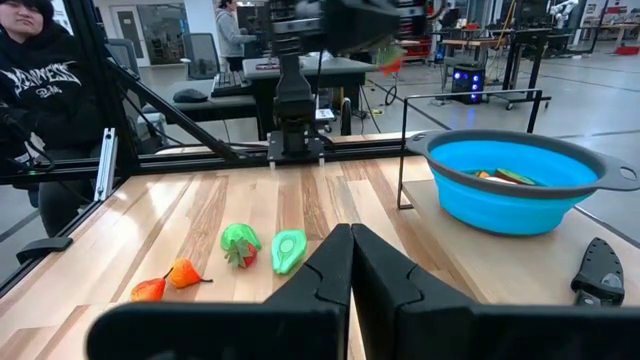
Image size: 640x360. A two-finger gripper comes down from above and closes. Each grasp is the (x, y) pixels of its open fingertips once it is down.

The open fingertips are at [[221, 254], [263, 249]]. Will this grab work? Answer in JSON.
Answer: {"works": true}

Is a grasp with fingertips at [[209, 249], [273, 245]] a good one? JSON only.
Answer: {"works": false, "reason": "slips"}

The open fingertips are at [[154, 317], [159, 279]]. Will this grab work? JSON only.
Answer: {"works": true}

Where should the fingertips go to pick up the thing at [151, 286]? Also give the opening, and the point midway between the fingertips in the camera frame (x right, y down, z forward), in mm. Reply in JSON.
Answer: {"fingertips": [[118, 305], [184, 291]], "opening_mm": 69, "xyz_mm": [-191, 131, 365]}

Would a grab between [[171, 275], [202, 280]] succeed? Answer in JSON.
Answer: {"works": true}

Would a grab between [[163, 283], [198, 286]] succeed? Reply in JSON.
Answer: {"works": false, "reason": "slips"}

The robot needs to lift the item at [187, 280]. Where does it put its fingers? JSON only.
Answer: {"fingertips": [[164, 277], [209, 277]]}

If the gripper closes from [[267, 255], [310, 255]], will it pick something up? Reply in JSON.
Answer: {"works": true}

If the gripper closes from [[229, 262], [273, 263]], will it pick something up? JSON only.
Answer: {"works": false, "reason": "finger_hits_object"}

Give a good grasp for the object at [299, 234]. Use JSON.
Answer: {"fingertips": [[264, 259], [314, 254]]}

